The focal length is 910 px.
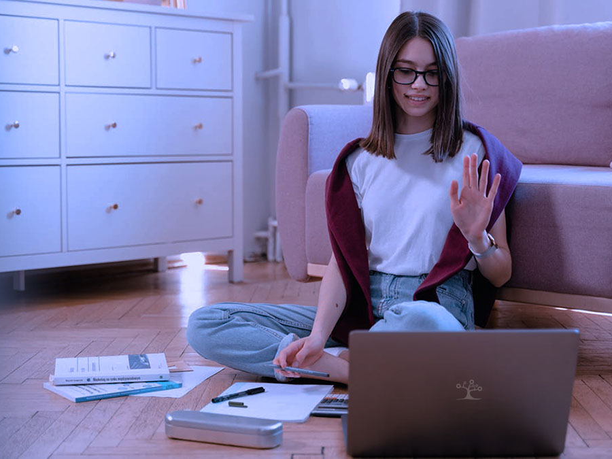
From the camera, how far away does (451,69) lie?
5.54 feet

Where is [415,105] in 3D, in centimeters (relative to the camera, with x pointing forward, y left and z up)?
(169, -20, 23)

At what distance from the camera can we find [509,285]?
198cm

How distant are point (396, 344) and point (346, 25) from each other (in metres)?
2.48

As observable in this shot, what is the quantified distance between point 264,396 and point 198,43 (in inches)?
63.4

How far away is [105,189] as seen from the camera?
2.78 m

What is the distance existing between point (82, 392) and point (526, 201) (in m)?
0.98

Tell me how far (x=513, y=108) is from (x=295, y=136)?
659mm

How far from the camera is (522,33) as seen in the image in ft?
8.49

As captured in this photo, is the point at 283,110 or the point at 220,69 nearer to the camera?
the point at 220,69

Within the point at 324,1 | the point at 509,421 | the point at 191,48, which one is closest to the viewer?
the point at 509,421

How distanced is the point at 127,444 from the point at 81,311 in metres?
1.23

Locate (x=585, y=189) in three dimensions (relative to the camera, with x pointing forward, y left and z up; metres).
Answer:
(1.84, -0.56, 0.08)

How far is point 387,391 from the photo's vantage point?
1.26 meters

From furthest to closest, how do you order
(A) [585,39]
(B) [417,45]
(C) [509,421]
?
(A) [585,39] → (B) [417,45] → (C) [509,421]

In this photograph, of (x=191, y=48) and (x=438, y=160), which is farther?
(x=191, y=48)

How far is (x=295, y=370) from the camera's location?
5.41ft

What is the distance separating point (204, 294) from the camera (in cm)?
290

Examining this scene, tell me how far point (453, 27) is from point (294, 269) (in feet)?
4.23

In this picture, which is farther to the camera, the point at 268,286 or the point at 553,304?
the point at 268,286

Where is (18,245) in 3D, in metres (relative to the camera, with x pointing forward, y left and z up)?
(2.63, 0.83, -0.05)

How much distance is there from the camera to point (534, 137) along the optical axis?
2486mm

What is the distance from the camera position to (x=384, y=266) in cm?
174
